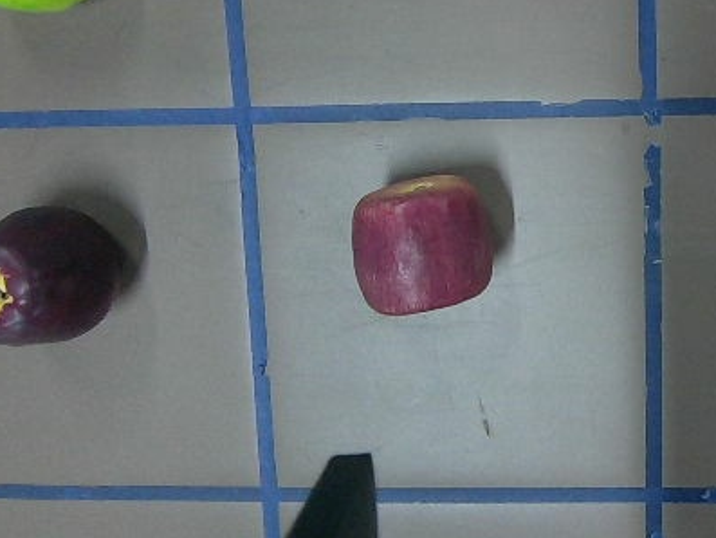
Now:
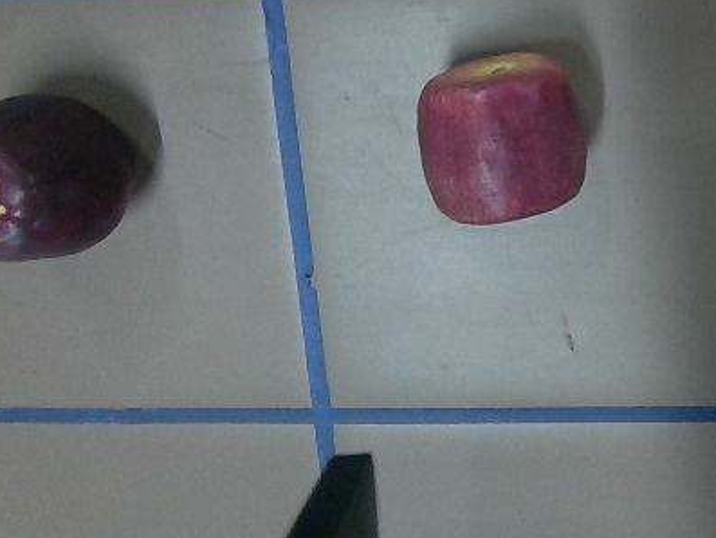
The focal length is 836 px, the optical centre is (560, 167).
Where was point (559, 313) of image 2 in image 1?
[479, 400]
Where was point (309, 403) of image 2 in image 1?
[258, 482]
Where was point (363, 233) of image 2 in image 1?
[311, 327]
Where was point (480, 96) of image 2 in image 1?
[399, 208]
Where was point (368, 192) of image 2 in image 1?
[317, 291]
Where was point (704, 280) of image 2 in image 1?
[603, 371]
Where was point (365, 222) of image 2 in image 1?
[313, 317]
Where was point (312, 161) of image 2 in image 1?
[271, 264]
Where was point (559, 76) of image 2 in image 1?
[467, 192]
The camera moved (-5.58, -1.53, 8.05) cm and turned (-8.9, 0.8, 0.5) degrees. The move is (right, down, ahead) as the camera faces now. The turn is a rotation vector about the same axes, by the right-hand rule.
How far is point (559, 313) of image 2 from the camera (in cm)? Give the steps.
In image 1: (479, 400)
Lens distortion: small
Without the rotation = (479, 400) rotated by (8.9, -0.8, -0.5) degrees = (471, 266)
Parallax in x = 471 − 559 = -88 px
Pixels from centre = 471 − 560 = -89 px
Depth = (focal length × move right − pixels from centre × move ahead) / parallax = (836 × (-5.58) − (-89) × 8.05) / (-88) = (-4664.88 − (-716.45)) / (-88) = -3948.43 / (-88) = 44.9 cm
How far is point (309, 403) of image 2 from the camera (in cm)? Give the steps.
In image 1: (258, 482)
Lens distortion: small
Without the rotation = (258, 482) rotated by (8.9, -0.8, -0.5) degrees = (261, 345)
Parallax in y = 345 − 403 = -58 px
Pixels from centre = 345 − 167 = 178 px
Depth = (focal length × move down − pixels from centre × move ahead) / parallax = (836 × (-1.53) − 178 × 8.05) / (-58) = (-1279.08 − 1432.9) / (-58) = -2711.98 / (-58) = 46.8 cm
